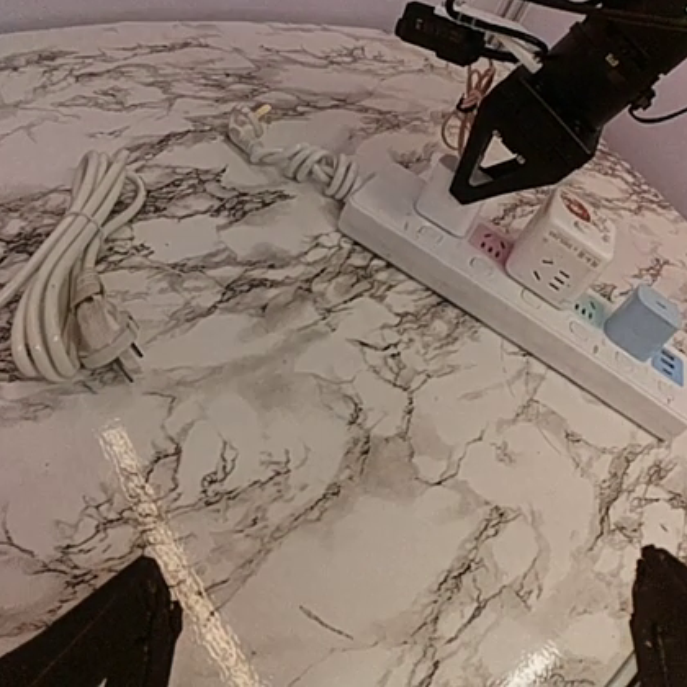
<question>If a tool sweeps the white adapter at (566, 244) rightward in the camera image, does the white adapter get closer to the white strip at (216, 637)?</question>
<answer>no</answer>
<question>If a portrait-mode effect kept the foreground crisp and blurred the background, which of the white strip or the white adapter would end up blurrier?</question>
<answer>the white adapter</answer>
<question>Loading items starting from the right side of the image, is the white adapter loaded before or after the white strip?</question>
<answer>before</answer>
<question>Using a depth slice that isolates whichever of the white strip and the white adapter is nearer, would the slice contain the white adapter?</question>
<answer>no</answer>
